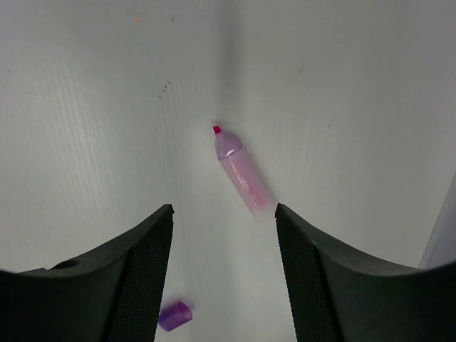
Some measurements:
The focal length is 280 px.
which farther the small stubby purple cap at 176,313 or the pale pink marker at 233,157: The small stubby purple cap.
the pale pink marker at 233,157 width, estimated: 2.5 cm.
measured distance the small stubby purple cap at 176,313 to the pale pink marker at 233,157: 18.7 cm.
